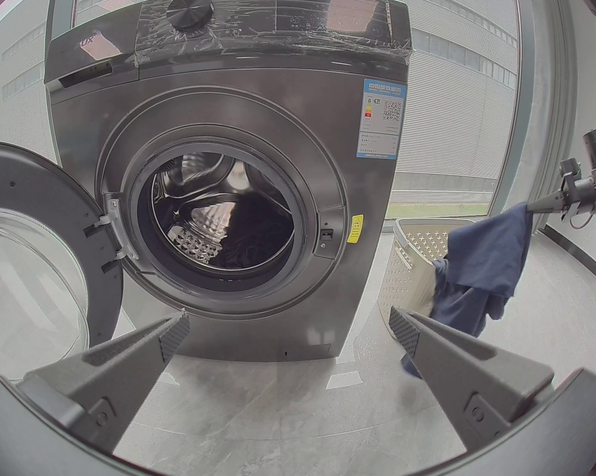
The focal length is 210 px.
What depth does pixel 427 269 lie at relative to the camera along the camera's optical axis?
50.0 centimetres

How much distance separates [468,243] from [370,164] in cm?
30.7

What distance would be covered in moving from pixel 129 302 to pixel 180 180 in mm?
372

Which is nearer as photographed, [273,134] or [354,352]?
[273,134]

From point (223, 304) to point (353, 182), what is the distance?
361mm

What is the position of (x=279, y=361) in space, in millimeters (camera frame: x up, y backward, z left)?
(-368, -596, 51)

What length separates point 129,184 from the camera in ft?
0.914

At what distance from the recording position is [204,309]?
1.473 ft

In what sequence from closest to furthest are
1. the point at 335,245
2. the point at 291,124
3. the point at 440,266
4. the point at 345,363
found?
the point at 291,124 < the point at 335,245 < the point at 440,266 < the point at 345,363

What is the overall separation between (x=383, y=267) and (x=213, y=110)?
3.180 feet

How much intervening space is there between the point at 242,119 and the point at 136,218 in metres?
0.253

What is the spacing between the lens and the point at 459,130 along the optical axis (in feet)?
3.384

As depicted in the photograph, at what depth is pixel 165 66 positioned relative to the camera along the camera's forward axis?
0.608 ft

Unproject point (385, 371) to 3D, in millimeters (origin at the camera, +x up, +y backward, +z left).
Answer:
(-416, -587, -269)

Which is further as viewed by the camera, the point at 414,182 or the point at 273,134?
the point at 414,182

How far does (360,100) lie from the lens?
0.788 feet

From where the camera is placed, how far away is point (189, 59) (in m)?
0.186

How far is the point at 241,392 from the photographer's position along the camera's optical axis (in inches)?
20.45

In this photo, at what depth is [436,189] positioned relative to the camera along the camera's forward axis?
4.084ft

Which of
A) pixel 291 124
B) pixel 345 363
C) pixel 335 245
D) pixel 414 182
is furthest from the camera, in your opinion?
pixel 414 182

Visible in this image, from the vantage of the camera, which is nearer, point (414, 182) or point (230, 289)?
point (230, 289)

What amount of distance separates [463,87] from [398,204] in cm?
84.0

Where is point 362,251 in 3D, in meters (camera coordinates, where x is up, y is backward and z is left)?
(-0.026, -0.384, -0.117)
